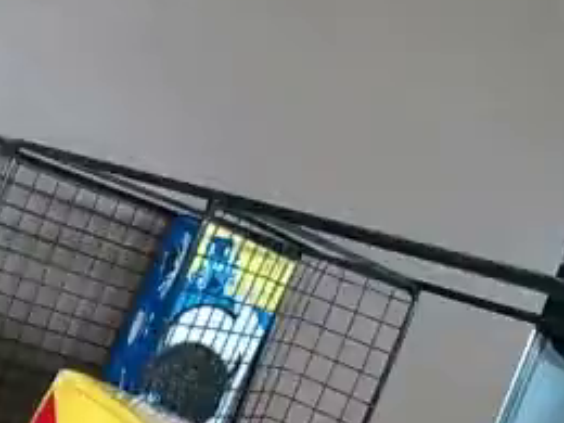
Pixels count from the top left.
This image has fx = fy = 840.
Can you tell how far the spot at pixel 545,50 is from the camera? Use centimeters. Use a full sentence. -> The range from the camera to the spot at pixel 545,50 is 63.2 cm.
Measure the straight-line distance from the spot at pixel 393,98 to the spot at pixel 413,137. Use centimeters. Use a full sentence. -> The spot at pixel 413,137 lies at a distance from the spot at pixel 393,98 of about 3.0 cm.
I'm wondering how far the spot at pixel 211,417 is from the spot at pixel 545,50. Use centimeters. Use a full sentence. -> The actual distance between the spot at pixel 545,50 and the spot at pixel 211,417 is close to 35.3 cm.
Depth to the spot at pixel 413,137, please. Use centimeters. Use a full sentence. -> The picture puts the spot at pixel 413,137 at a depth of 58.9 cm.
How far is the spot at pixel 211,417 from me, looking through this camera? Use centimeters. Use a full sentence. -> Along the camera's viewing axis, the spot at pixel 211,417 is 46.8 cm out.
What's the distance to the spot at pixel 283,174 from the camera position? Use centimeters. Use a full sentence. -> The depth of the spot at pixel 283,174 is 54.7 cm.
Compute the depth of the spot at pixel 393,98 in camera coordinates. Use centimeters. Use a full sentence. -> The distance from the camera to the spot at pixel 393,98 is 57.9 cm.
